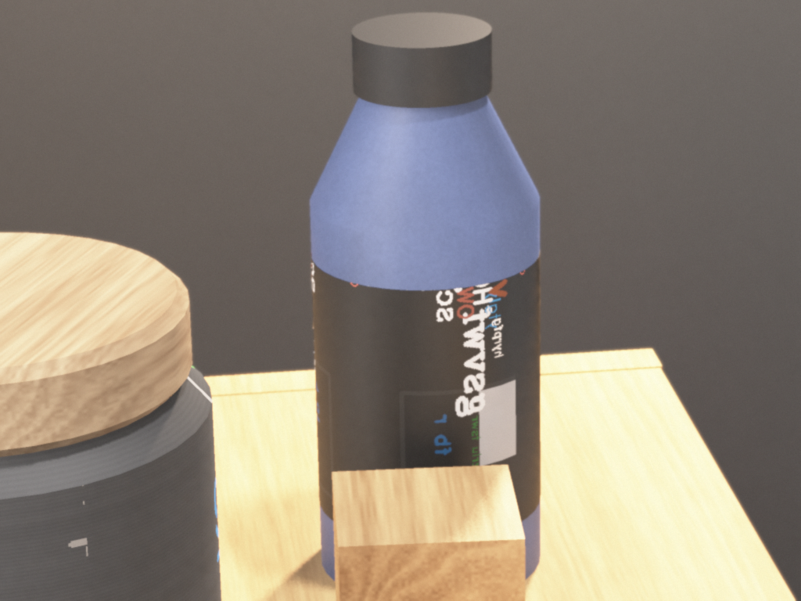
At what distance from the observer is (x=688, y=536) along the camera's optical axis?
0.648 m

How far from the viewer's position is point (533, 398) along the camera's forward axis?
617 mm

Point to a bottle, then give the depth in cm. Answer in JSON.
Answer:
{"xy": [426, 271], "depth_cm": 59.0}

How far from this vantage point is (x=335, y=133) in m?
1.017

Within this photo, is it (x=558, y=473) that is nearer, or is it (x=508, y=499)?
(x=508, y=499)

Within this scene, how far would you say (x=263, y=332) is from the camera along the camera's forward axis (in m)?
1.034

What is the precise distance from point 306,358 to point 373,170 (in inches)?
17.88

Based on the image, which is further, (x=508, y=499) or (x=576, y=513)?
(x=576, y=513)

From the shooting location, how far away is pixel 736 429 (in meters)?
1.111

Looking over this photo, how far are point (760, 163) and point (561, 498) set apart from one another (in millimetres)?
431

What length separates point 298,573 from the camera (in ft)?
2.078

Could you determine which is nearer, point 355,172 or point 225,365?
point 355,172

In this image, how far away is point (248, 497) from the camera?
0.673 m

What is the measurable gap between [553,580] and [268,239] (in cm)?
41.2

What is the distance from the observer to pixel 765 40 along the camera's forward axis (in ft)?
3.475

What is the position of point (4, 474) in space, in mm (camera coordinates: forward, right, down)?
(440, -62, 27)

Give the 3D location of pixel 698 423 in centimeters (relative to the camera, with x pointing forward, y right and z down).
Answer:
(110.5, 11.8, 4.9)

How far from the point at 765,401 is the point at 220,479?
0.468 metres
